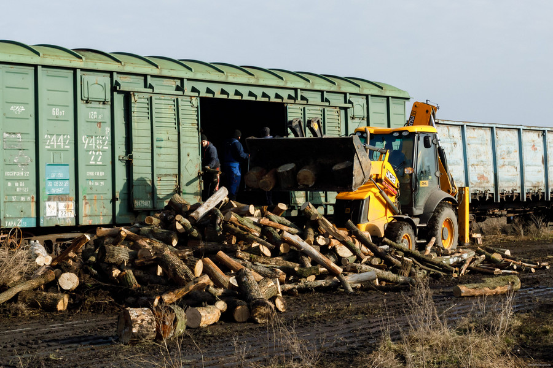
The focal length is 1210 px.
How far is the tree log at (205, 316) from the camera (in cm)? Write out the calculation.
Endpoints: (186, 318), (220, 314)
True size ≈ 35.5 cm
Size in the image = sqrt((220 - 186)^2 + (318 - 314)^2) = 34 px
Distance from the camera = focal length * true size / size in the image = 1210 * 35.5 / 34 = 1263.4 cm
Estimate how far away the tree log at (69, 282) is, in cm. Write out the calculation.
Endpoints: (57, 281), (79, 281)
True size ≈ 26.8 cm
Size in the image = 79 - 57 = 22 px
Distance from the camera = focal length * true size / size in the image = 1210 * 26.8 / 22 = 1474.0 cm
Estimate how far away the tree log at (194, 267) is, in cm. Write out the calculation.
Endpoints: (187, 257), (200, 275)
True size ≈ 28.3 cm
Size in the image = sqrt((200 - 187)^2 + (275 - 257)^2) = 22 px
Distance from the camera = focal length * true size / size in the image = 1210 * 28.3 / 22 = 1556.5 cm
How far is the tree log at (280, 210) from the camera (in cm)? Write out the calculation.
Endpoints: (284, 203), (276, 214)
True size ≈ 23.6 cm
Size in the image = sqrt((284 - 276)^2 + (214 - 203)^2) = 14 px
Distance from the camera = focal length * true size / size in the image = 1210 * 23.6 / 14 = 2039.7 cm
